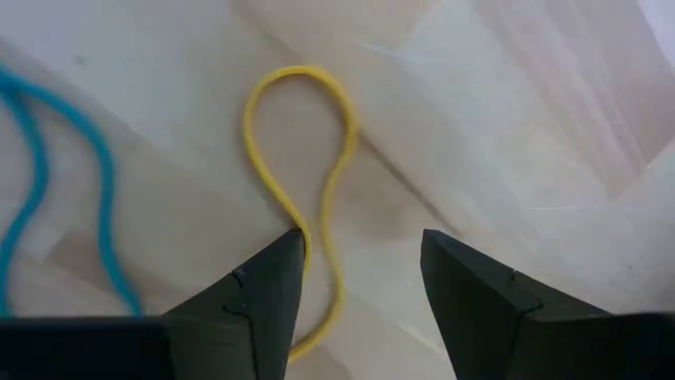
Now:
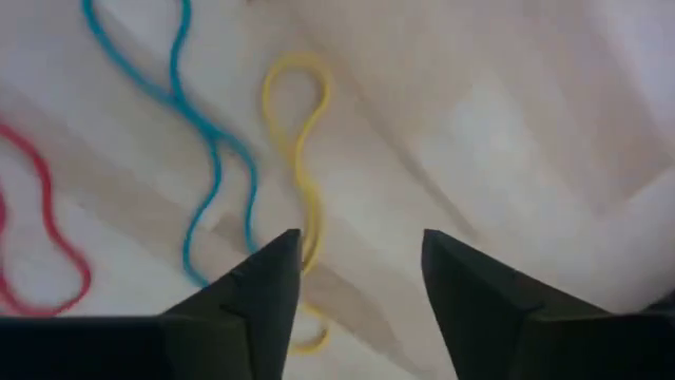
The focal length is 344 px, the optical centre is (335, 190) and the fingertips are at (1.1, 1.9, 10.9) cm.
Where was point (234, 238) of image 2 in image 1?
[88, 269]
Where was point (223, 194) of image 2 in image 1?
[59, 201]
